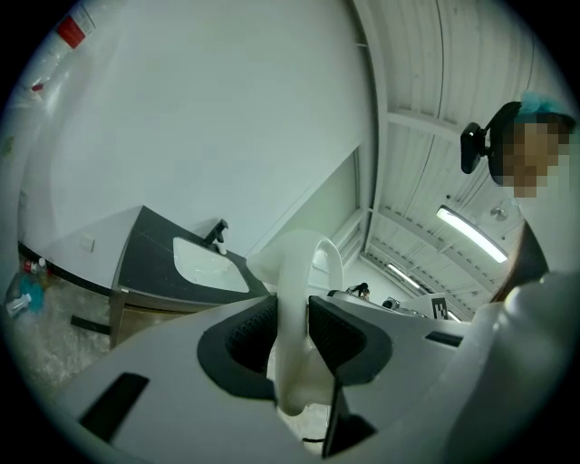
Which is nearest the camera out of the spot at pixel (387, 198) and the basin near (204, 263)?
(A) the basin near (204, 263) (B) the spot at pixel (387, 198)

A

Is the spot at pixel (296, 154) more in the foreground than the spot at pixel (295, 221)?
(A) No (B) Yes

B

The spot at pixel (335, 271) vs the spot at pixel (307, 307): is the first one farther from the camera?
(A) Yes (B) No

A

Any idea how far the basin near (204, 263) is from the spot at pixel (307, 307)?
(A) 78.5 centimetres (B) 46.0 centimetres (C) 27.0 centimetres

A

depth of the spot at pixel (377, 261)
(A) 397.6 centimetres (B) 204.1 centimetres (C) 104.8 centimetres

A

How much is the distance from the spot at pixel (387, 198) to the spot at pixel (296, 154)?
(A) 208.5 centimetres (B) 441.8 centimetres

A

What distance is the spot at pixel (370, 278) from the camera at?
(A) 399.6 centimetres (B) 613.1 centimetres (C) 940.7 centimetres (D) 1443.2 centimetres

A

